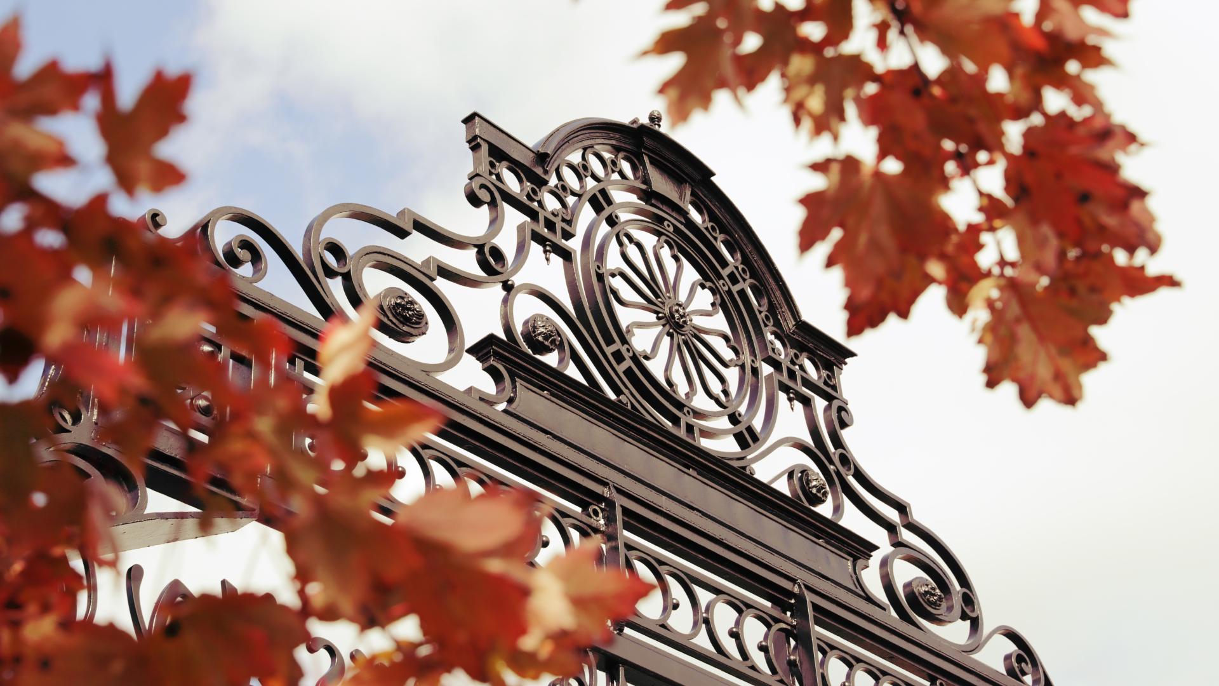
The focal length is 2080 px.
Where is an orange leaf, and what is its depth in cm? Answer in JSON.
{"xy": [877, 235], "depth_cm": 105.4}
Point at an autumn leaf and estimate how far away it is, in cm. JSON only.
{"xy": [174, 647], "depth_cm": 84.9}
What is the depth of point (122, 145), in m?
0.874
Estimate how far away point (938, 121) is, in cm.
106.6
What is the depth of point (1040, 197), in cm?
107.9
